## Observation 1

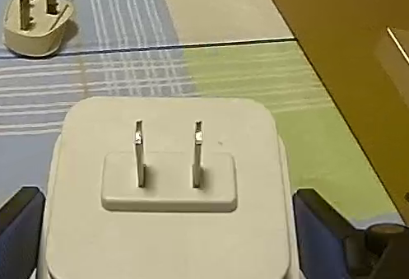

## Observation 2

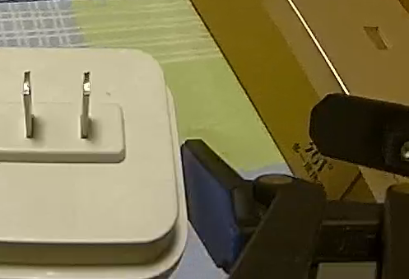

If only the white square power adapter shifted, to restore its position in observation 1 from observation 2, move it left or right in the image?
right
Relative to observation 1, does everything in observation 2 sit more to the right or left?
left
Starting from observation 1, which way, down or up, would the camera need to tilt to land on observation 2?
down
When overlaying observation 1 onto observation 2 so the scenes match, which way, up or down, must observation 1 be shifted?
up
